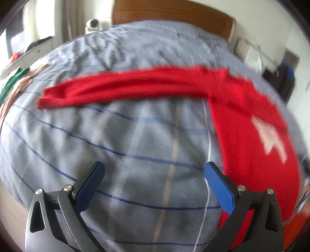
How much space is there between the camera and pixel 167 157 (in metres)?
0.133

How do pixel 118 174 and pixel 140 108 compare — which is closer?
pixel 118 174

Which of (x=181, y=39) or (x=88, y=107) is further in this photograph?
(x=181, y=39)

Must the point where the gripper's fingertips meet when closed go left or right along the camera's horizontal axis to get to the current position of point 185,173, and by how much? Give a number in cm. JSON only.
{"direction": "right", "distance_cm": 3.6}

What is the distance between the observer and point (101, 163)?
9.8 centimetres

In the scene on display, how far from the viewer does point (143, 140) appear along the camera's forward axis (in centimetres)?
14.2

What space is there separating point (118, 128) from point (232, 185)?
5.36 inches

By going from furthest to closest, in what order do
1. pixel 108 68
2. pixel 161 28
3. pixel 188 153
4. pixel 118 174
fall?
pixel 161 28, pixel 108 68, pixel 188 153, pixel 118 174

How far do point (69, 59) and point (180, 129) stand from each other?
1.391 feet

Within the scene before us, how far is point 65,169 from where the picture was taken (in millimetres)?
101

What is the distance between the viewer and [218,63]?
401 mm

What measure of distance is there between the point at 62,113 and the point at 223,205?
8.74 inches

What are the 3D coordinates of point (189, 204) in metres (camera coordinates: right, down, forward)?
(0.038, 0.081, 0.105)

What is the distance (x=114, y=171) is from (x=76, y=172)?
0.145 feet

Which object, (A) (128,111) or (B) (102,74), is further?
(B) (102,74)

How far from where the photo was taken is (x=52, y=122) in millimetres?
131

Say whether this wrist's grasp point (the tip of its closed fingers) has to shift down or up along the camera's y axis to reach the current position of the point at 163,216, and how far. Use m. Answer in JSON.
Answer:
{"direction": "down", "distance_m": 0.054}

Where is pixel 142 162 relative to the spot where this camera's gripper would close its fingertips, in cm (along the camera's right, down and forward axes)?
(-1.2, 0.2, -0.4)

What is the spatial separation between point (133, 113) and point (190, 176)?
0.362 ft

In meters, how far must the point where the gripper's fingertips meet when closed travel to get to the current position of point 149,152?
0.010

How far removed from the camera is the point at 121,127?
0.149 meters

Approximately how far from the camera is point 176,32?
90.3 cm

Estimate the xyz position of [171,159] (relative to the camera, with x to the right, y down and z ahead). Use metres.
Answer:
(0.019, 0.036, 0.132)

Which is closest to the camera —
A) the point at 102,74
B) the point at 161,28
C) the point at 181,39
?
the point at 102,74

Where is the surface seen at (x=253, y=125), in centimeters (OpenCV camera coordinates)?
(20.0, -0.6, 18.0)

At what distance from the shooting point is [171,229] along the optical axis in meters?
0.089

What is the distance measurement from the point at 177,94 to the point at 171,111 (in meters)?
0.040
